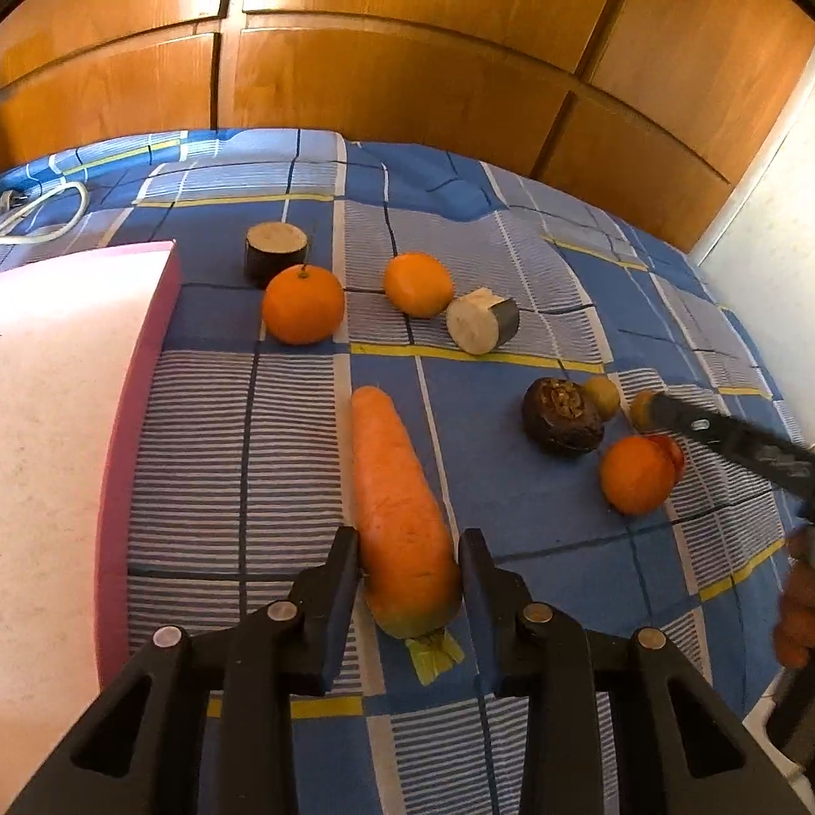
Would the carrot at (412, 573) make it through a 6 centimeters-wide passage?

yes

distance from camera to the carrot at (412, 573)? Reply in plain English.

The distance from the camera to the carrot at (412, 573) is 10.0 centimeters.

